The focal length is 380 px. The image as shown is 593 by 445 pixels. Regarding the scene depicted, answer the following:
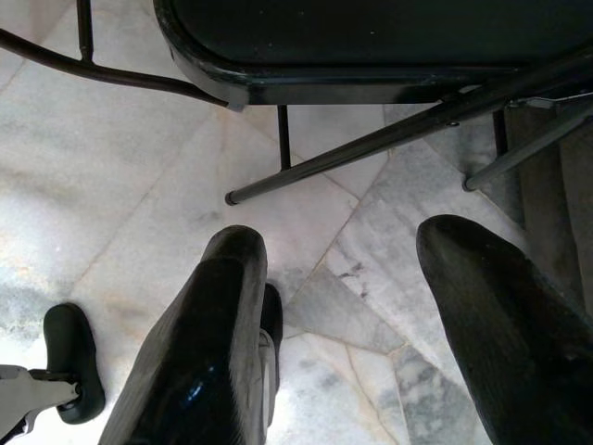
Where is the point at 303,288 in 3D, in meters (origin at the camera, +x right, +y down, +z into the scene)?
(0.011, 0.118, 0.664)

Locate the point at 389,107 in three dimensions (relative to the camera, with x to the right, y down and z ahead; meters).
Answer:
(0.172, -0.214, 0.693)

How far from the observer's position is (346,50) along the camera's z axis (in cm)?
26.5

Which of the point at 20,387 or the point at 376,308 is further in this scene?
the point at 376,308

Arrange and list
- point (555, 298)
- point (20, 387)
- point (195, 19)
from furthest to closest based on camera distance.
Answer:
point (20, 387) > point (195, 19) > point (555, 298)

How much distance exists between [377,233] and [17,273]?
63.5 centimetres

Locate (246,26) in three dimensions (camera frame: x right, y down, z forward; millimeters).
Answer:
(-35, -138, 262)

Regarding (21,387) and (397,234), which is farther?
(397,234)

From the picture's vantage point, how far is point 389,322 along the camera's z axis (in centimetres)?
66.5

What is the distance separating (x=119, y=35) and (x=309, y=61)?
0.59m

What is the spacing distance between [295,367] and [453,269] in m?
0.62

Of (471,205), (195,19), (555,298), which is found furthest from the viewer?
(471,205)

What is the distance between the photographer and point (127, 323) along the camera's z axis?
64.5 centimetres

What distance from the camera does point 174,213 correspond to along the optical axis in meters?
0.66

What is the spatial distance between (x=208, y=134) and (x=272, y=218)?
191mm

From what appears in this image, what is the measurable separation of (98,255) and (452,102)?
61.0 centimetres

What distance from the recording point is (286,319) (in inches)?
25.97

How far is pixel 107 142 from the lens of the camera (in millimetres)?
667

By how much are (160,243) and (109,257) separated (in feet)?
0.30

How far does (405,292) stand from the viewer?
67.0 centimetres

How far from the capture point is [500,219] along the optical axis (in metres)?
0.69

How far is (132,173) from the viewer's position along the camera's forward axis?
66.4 cm
